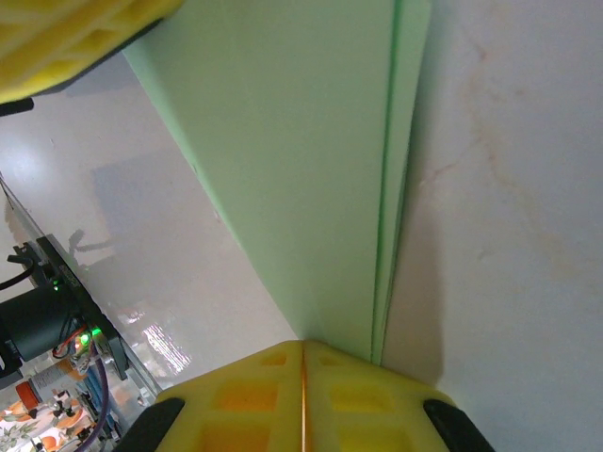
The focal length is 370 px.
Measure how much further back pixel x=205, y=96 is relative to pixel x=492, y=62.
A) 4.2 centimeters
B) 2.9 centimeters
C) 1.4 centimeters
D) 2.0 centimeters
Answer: A) 4.2 centimeters
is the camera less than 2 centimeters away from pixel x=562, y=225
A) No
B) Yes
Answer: A) No
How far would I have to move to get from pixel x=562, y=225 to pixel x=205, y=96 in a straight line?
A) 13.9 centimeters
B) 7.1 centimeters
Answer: B) 7.1 centimeters
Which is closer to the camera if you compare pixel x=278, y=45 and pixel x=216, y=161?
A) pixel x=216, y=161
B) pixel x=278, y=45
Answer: B) pixel x=278, y=45
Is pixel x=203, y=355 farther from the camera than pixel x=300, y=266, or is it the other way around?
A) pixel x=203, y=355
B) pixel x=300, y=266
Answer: A) pixel x=203, y=355
